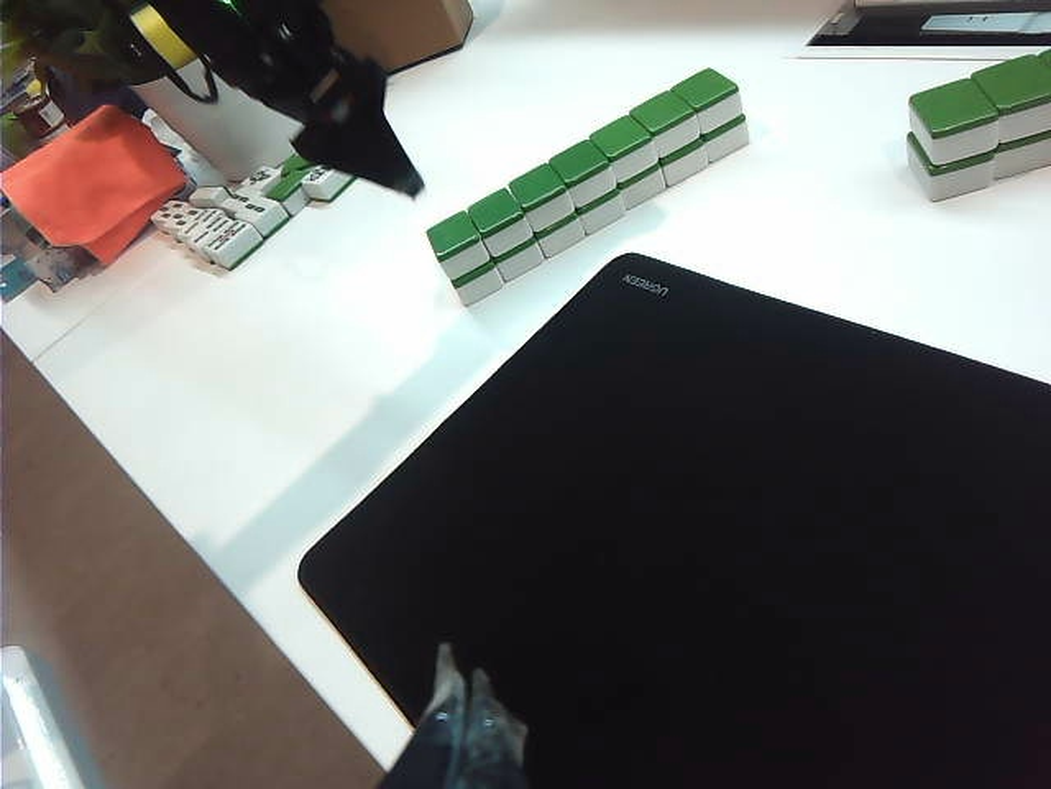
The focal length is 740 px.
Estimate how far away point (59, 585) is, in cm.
171.7
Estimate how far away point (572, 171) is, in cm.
50.5
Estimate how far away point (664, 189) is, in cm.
53.0
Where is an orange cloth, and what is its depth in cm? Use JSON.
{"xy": [91, 173], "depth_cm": 79.5}
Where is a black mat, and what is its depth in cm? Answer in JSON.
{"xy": [706, 526], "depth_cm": 33.8}
